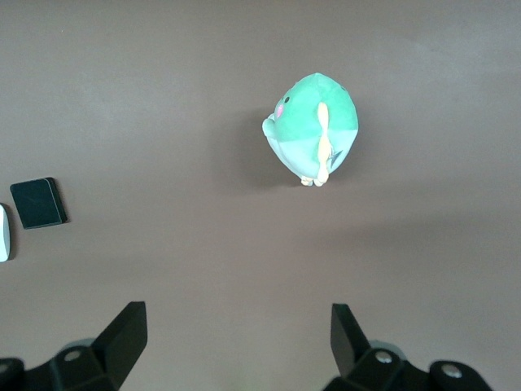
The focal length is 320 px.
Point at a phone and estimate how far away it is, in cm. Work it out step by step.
Pixel: (38, 203)
Opposite edges: (30, 180), (46, 225)
Span in pixels = √((46 - 30)² + (225 - 180)²) = 48 px
True span ≈ 8.4 cm
Depth = focal length × true span / span in pixels = 320 × 8.4 / 48 = 56.0 cm
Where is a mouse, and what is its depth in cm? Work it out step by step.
Pixel: (2, 234)
Opposite edges: (5, 211), (5, 261)
Span in pixels = 261 - 211 = 50 px
True span ≈ 9.5 cm
Depth = focal length × true span / span in pixels = 320 × 9.5 / 50 = 60.8 cm
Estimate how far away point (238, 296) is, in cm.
60.3
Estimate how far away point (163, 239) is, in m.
0.581
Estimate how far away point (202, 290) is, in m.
0.601
